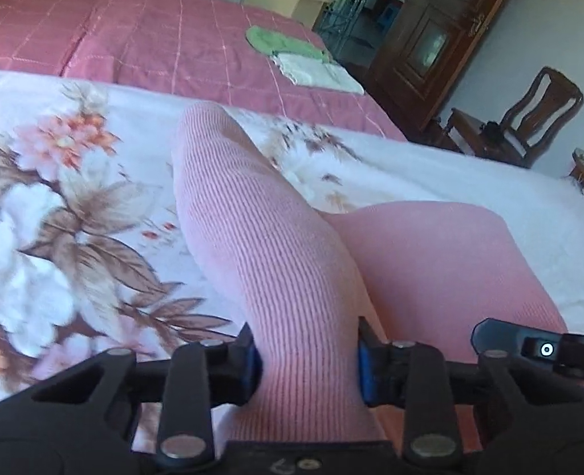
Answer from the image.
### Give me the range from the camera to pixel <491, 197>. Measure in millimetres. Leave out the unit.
545

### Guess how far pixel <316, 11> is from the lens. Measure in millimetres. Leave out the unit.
2655

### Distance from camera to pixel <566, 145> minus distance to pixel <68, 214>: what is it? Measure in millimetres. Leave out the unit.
1749

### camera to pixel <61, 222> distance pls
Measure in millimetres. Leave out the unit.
260

